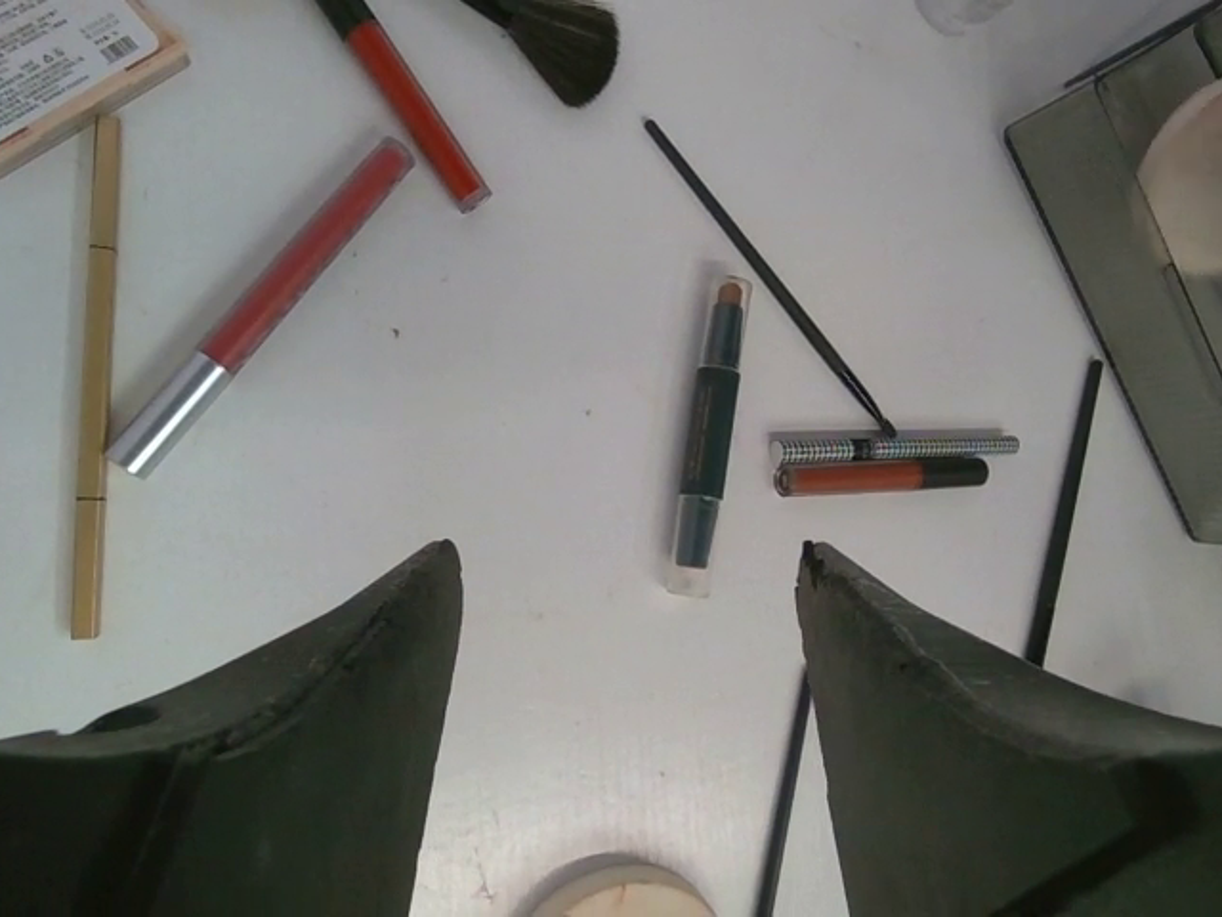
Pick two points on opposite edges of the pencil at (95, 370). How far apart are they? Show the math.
Physical size: about 15.3 cm
Edge pixels: (84, 639), (107, 116)
Size in pixels = sqrt((107 - 84)^2 + (639 - 116)^2) = 524 px
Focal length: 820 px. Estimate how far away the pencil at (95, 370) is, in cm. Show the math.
Depth = focal length * physical size / size in pixels = 820 * 15.3 / 524 = 23.9 cm
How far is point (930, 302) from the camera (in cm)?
36.8
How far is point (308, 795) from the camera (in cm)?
8.0
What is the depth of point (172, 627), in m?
0.244
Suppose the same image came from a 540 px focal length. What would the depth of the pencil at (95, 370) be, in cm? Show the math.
Depth = focal length * physical size / size in pixels = 540 * 15.3 / 524 = 15.8 cm
